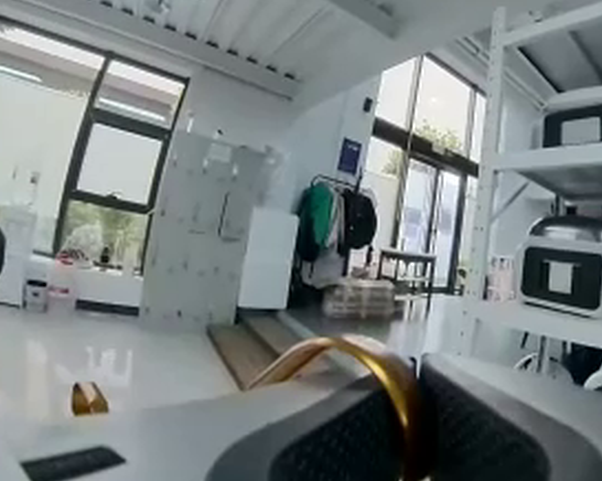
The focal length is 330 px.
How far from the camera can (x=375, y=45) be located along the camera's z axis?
2347mm

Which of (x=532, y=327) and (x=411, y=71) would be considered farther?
(x=411, y=71)

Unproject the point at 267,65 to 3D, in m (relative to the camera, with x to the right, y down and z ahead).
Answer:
(-0.448, -1.855, 3.423)

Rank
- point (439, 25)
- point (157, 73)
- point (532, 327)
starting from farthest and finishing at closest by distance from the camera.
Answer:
point (157, 73)
point (439, 25)
point (532, 327)

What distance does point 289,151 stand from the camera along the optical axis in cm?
367.6

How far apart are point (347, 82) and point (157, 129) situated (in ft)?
6.73

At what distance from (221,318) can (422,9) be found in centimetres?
317.6

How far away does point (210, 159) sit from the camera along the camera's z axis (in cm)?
322.4

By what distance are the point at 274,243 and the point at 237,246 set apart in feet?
1.17

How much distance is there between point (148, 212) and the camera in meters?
3.55

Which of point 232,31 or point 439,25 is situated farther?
point 232,31

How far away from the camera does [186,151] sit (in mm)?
3155

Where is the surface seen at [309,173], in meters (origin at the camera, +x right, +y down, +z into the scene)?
(0.080, -0.746, 3.762)

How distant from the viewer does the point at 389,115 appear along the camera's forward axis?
4210 millimetres

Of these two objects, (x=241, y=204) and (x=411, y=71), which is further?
(x=411, y=71)

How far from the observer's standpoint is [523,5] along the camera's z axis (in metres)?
1.23

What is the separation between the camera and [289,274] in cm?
346.1

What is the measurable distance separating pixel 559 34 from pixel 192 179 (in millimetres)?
3079

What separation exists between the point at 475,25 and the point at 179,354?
10.395ft

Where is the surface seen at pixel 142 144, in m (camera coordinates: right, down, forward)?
(-1.684, -0.926, 3.471)

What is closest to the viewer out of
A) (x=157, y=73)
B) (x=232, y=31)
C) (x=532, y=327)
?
(x=532, y=327)

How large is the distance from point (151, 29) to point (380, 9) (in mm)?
2319

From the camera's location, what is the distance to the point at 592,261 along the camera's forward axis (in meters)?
0.58
